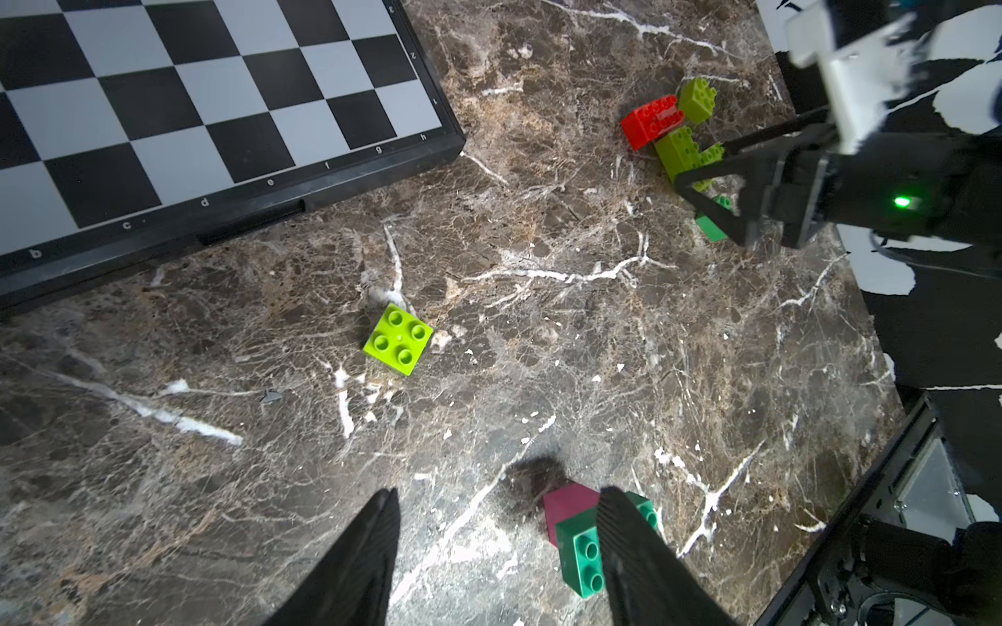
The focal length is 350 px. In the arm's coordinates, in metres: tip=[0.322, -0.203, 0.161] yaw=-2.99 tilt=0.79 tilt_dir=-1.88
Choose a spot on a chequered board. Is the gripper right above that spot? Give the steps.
Chequered board: pixel (189, 107)
Going straight down, the gripper lands at: (398, 436)
Error right in the picture ≈ -0.120 m
Error up in the picture ≈ 0.159 m
Picture right, in the arm's axes = (cos(yaw), sin(yaw)) = (cos(-2.99), sin(-2.99)) = (-0.989, -0.151)
Picture up, in the arm's axes = (-sin(yaw), cos(yaw)) = (0.151, -0.989)
Move = error right × picture right + error up × picture up = -0.120 × (-0.989, -0.151) + 0.159 × (0.151, -0.989) = (0.143, -0.139) m
New position = tip + move = (0.322, -0.203) + (0.143, -0.139) = (0.465, -0.342) m
Distance to move = √(0.143² + (-0.139)²) = 0.199 m
Lined up (within 0.02 m)? 0.199 ≥ 0.02, so no
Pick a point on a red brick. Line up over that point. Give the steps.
Red brick: pixel (649, 121)
Going straight down, the gripper lands at: (398, 436)
Error right in the picture ≈ 0.222 m
Error up in the picture ≈ 0.268 m
Picture right, in the arm's axes = (cos(yaw), sin(yaw)) = (cos(-2.99), sin(-2.99)) = (-0.989, -0.151)
Picture up, in the arm's axes = (-sin(yaw), cos(yaw)) = (0.151, -0.989)
Move = error right × picture right + error up × picture up = 0.222 × (-0.989, -0.151) + 0.268 × (0.151, -0.989) = (-0.179, -0.299) m
New position = tip + move = (0.322, -0.203) + (-0.179, -0.299) = (0.143, -0.502) m
Distance to move = √((-0.179)² + (-0.299)²) = 0.348 m
Lined up before the move (within 0.02 m)? 0.348 ≥ 0.02, so no
